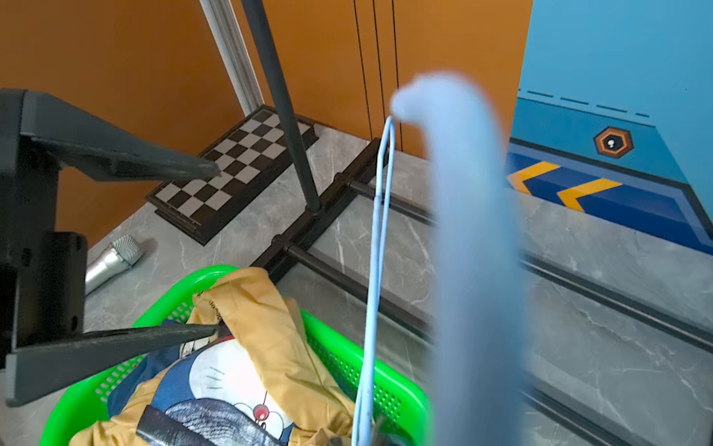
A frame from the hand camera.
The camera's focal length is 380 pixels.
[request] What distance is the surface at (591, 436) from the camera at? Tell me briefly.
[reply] Close to 373 millimeters.
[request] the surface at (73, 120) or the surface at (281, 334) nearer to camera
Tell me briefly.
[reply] The surface at (73, 120).
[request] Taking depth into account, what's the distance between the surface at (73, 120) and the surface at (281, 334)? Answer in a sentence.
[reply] It comes to 256 millimeters.
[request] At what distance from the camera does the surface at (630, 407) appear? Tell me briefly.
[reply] 409 millimeters, roughly.
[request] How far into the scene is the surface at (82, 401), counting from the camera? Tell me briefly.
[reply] Somewhere near 415 millimeters.
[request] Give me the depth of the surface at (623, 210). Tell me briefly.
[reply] Roughly 566 millimeters from the viewpoint.
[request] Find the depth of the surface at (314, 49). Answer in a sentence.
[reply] It's 737 millimeters away.
